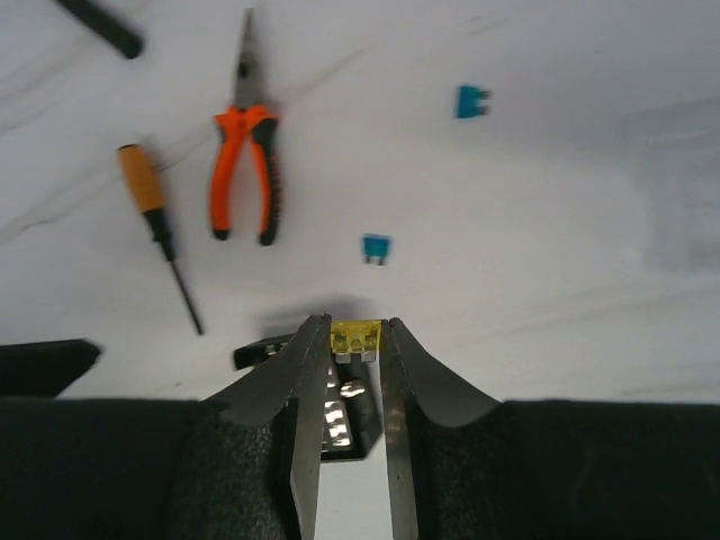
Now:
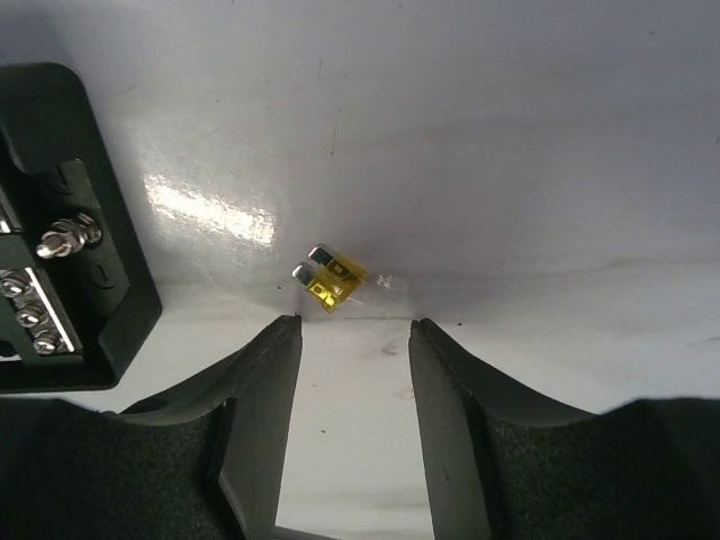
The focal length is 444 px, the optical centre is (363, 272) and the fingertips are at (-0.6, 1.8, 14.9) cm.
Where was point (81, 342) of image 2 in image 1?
[353, 438]
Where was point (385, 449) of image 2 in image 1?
out of view
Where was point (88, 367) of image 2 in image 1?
[354, 452]
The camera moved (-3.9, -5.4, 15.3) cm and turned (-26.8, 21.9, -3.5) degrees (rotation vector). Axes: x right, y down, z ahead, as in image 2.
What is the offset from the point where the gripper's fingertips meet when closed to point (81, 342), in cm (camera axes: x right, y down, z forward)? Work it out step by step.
Match in image 1: (353, 438)
Lens distortion: small
With the camera's turn undone = (353, 438) rotated by (26.8, -21.9, 3.5) degrees = (172, 219)
Parallax in y = 219 − 342 = -123 px
Pixels from centre = 219 − 272 = -53 px
Depth = (focal length × move down − pixels from centre × move ahead) ÷ parallax = (444 × (-5.4) − (-53) × 15.3) ÷ (-123) = (-2397.6 − (-810.9)) ÷ (-123) = -1586.7 ÷ (-123) = 12.9 cm
Right of the camera = (x − centre x) × depth ÷ focal length = (81 − 363) × 12.9 ÷ 444 = -8.2 cm
Down from the camera = (y − centre y) × depth ÷ focal length = (342 − 272) × 12.9 ÷ 444 = 2.0 cm
Offset = (right, down, depth) − fingertips = (-8.2, 2.0, 12.9) − (-0.6, 1.8, 14.9) = (-7.6, 0.2, -2.0) cm
Between the fingers? no
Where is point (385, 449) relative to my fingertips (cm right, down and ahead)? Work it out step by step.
Match in image 1: out of view, so can't triangulate
Depth ≈ 19.4 cm
Right of the camera = (x − centre x) × depth ÷ focal length = (385 − 363) × 19.4 ÷ 444 = 1.0 cm
Down from the camera = (y − centre y) × depth ÷ focal length = (449 − 272) × 19.4 ÷ 444 = 7.7 cm
Offset = (right, down, depth) − fingertips = (1.0, 7.7, 19.4) − (-0.6, 1.8, 14.9) = (1.6, 5.9, 4.5) cm
Between the fingers? no
